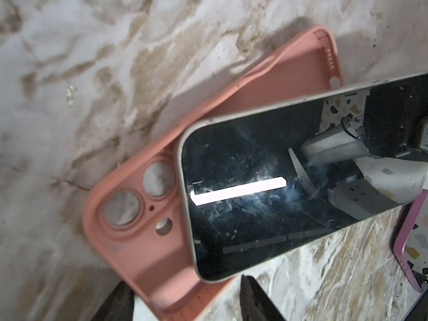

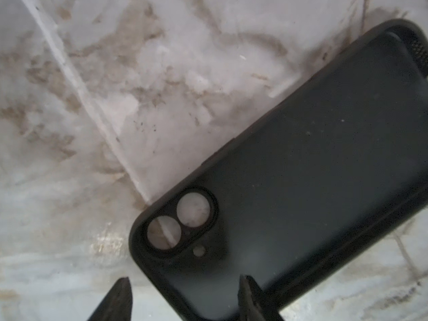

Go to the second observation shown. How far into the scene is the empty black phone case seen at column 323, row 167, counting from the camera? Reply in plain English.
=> The range from the camera to the empty black phone case seen at column 323, row 167 is 11.2 centimetres.
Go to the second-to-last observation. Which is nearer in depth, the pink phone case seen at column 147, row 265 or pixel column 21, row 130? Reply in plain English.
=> From the camera's viewpoint, the closer of the pink phone case seen at column 147, row 265 and pixel column 21, row 130 is pixel column 21, row 130.
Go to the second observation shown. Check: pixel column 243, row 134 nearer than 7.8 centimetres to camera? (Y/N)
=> N
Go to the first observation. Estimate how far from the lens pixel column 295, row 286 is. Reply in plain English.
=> In camera coordinates, pixel column 295, row 286 has a depth of 16.6 centimetres.
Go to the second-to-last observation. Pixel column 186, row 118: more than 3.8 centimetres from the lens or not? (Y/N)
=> Y
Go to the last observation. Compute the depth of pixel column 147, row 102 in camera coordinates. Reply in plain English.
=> The z-distance from the camera to pixel column 147, row 102 is 10.2 centimetres.
